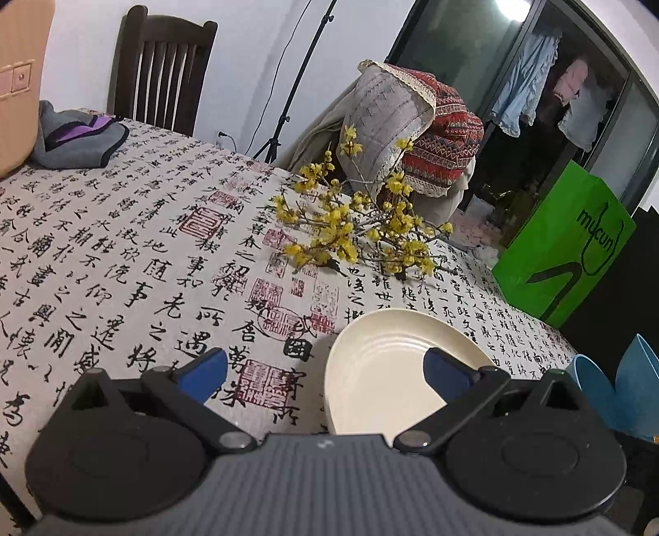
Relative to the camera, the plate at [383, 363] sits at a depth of 0.262 m.
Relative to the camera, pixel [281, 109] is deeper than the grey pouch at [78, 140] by 1.159 m.
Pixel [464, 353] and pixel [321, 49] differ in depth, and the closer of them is pixel [464, 353].
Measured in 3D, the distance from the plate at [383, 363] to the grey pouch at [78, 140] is 0.478 m.
